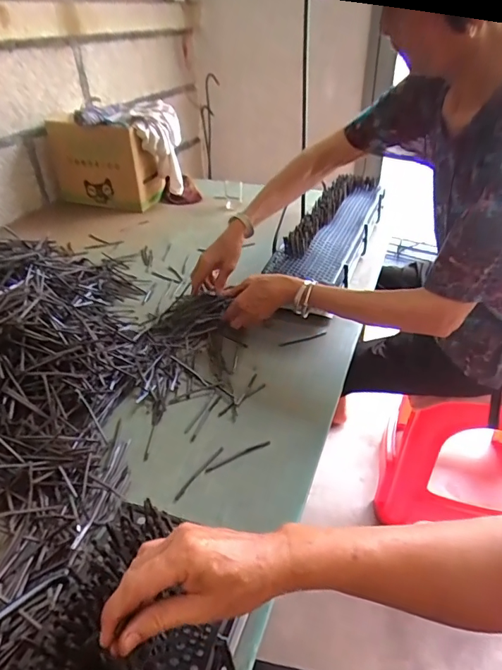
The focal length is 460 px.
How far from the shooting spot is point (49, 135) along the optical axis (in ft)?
4.558

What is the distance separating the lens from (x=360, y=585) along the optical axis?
0.347 meters

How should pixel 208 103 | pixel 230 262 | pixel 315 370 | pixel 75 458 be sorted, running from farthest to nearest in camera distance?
pixel 208 103, pixel 230 262, pixel 315 370, pixel 75 458

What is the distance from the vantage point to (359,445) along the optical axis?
4.718 feet

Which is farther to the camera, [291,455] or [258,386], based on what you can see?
[258,386]

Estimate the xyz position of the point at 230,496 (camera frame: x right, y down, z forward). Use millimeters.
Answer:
(-26, 203, 575)

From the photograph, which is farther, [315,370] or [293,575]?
[315,370]

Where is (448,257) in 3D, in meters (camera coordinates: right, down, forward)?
(0.278, -0.110, 0.644)

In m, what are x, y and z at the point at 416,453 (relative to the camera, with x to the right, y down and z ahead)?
(0.390, 0.279, 1.080)

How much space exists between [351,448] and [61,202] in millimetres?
1219

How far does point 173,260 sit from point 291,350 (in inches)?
19.18

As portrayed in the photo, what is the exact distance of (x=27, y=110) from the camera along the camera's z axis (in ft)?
4.554

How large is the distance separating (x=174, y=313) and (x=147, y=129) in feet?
2.323

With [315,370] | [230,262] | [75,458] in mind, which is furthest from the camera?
[230,262]

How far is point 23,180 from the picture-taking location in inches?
56.10

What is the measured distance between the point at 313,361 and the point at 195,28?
6.310 feet

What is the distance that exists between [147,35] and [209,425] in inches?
69.35

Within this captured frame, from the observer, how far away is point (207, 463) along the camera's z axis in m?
0.614

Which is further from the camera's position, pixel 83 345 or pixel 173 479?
pixel 83 345

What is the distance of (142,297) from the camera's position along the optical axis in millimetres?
992

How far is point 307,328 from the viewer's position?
2.856 feet

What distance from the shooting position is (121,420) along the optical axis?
2.258ft

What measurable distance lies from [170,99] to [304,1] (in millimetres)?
1564
